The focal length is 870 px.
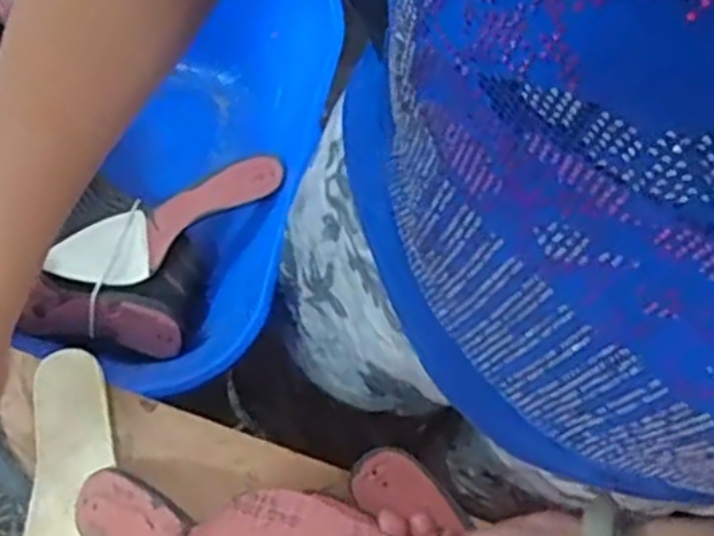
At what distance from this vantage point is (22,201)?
413mm

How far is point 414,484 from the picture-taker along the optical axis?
607 millimetres

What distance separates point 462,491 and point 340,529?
1.146 feet

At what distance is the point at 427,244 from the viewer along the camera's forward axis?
357 millimetres

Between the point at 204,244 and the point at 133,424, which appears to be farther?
the point at 204,244

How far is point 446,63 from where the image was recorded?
271 mm

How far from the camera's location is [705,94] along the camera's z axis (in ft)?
0.691

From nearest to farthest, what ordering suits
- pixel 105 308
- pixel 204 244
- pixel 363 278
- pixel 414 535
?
pixel 414 535 → pixel 363 278 → pixel 105 308 → pixel 204 244

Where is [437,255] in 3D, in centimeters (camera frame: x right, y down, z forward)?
(3.1, -0.5, 35.8)

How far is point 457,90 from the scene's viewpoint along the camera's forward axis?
0.274m

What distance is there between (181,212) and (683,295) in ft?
2.127

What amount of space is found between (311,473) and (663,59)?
46.2 centimetres

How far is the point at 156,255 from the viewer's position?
0.859m

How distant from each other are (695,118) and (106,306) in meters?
0.674

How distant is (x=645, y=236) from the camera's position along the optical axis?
10.14 inches

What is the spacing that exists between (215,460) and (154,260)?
1.009 ft

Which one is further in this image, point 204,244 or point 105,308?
point 204,244

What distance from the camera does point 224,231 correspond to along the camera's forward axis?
34.94 inches

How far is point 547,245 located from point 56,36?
249 mm

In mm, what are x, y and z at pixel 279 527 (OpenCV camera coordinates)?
(-43, 138, 460)

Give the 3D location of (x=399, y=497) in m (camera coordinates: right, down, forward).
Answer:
(0.027, 0.158, 0.609)

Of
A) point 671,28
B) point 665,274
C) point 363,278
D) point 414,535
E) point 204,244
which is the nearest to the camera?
point 671,28
